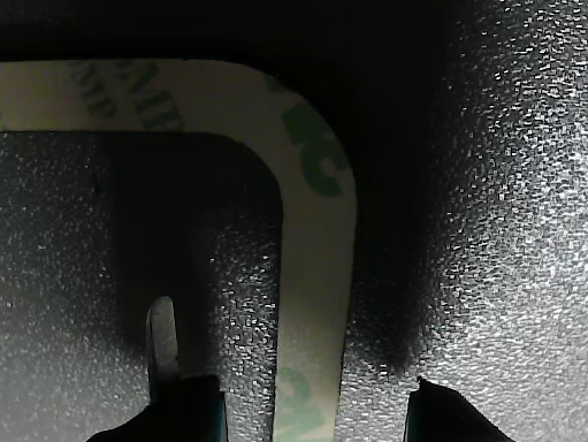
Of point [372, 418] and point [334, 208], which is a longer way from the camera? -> point [372, 418]
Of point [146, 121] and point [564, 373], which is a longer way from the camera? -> point [564, 373]
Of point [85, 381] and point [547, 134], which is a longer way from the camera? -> point [85, 381]
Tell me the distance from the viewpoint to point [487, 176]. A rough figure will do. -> 119 millimetres
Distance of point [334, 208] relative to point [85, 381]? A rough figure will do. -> 55 millimetres
